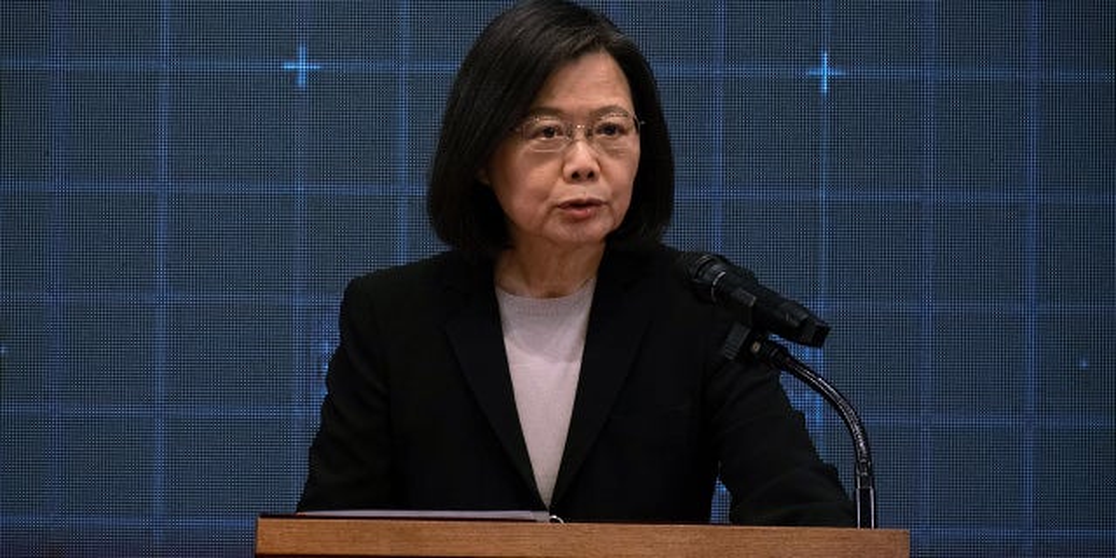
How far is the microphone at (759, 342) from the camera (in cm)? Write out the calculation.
Opposite edges: (681, 257), (875, 503)
True size across the line of sight ≈ 28.2 cm
Size in pixels = √((875 - 681)² + (503 - 257)²) = 313 px
Focal length ≈ 6250 px
Distance from the camera = focal length · true size / size in pixels = 6250 · 28.2 / 313 = 563.1 cm
